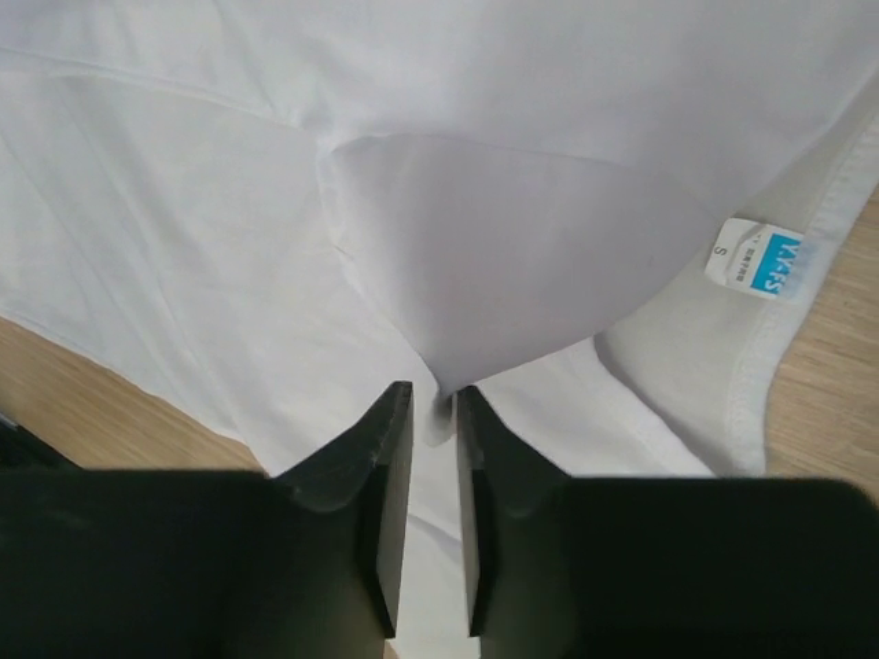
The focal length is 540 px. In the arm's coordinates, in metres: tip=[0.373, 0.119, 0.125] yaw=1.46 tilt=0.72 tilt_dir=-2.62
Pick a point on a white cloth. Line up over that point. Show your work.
White cloth: at (272, 206)
Where the gripper would land: (540, 309)
Error right in the image ≈ -0.157 m
Error up in the image ≈ 0.036 m
Image right, in the arm's axes = (cos(yaw), sin(yaw)) = (cos(1.46), sin(1.46)) = (0.111, 0.994)
Image up, in the arm's axes = (-sin(yaw), cos(yaw)) = (-0.994, 0.111)
Move = error right × image right + error up × image up = -0.157 × (0.111, 0.994) + 0.036 × (-0.994, 0.111) = (-0.053, -0.152) m
New position = tip + move = (0.373, 0.119) + (-0.053, -0.152) = (0.320, -0.033) m
Distance to move = √((-0.053)² + (-0.152)²) = 0.161 m
Lined up to begin with (within 0.02 m)? 0.161 ≥ 0.02, so no
